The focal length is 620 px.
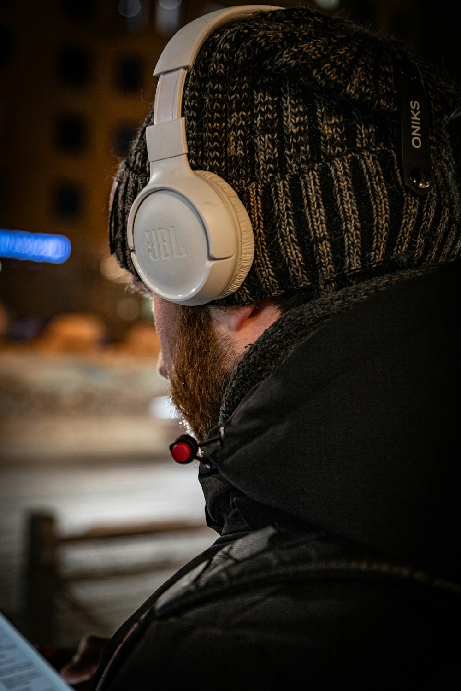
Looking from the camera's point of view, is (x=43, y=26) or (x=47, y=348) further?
(x=43, y=26)

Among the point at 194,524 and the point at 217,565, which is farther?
the point at 194,524

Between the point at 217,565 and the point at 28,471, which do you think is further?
the point at 28,471

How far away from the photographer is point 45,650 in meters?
1.17

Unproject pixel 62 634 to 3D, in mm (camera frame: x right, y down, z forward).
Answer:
(-906, 1556, 3348)

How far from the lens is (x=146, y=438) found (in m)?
7.72

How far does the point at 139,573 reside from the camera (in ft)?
8.84

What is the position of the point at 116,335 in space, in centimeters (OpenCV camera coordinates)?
(-195, -18, 1062)

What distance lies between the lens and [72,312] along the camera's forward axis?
11.4 meters

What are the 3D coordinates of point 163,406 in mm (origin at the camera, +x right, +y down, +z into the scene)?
(-820, 752, 7605)

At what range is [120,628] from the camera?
0.73 meters

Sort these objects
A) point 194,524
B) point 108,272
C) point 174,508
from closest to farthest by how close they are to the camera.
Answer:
1. point 194,524
2. point 174,508
3. point 108,272

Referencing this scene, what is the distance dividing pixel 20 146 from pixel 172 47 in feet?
47.3

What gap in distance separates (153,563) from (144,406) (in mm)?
4533

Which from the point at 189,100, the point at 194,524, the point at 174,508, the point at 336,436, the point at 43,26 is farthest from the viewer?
the point at 43,26

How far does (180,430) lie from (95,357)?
4.77ft

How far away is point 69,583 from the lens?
2717 millimetres

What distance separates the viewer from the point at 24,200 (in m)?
14.1

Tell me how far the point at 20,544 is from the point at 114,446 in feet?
9.64

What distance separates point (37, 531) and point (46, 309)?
9.15 m

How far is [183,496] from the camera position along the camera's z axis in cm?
646

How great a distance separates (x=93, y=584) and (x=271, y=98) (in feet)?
12.7

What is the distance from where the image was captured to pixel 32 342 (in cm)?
736
